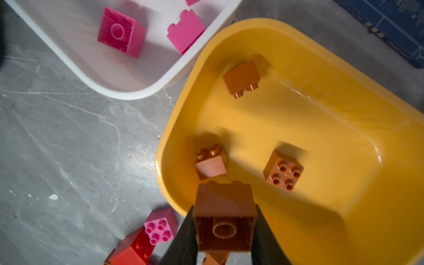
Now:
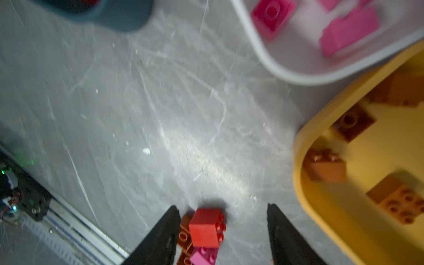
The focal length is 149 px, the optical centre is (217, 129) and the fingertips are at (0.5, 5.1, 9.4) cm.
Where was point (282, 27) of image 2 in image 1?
[138, 45]
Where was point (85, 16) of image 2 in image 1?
out of view
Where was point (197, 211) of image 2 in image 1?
[123, 240]
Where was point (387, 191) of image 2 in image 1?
[271, 166]
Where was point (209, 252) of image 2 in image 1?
out of view
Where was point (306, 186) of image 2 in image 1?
[192, 187]
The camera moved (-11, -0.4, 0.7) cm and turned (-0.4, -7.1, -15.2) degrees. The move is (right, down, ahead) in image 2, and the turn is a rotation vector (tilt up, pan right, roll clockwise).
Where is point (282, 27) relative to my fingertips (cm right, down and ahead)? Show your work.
Same point in image 1: (138, 45)
Lens distortion: small
Corrected for the turn = (138, 45) rotated by (0.4, 7.1, 15.2) degrees = (183, 33)
Parallax in x = 183 − 282 = -99 px
Pixels from centre = 183 − 217 = -34 px
Depth = (focal length × move right − pixels from centre × move ahead) / parallax = (149 × (-11) − (-34) × 0.7) / (-99) = (-1639 − (-23.8)) / (-99) = -1615.2 / (-99) = 16.3 cm
Right of the camera ≈ 7.1 cm
Down from the camera ≈ -10.4 cm
Offset = (right, down, depth) − fingertips = (7.1, -10.4, 16.3) − (0.5, 5.1, 9.4) = (6.6, -15.5, 6.9) cm
Between the fingers? no
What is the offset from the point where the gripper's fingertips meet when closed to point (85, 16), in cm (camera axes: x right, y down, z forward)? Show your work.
Same point in image 1: out of view, so can't triangulate
Depth by eye ≈ 14.3 cm
Right of the camera ≈ -12.7 cm
Down from the camera ≈ -10.2 cm
Offset = (right, down, depth) − fingertips = (-12.7, -10.2, 14.3) − (0.5, 5.1, 9.4) = (-13.2, -15.3, 4.9) cm
Between the fingers? no
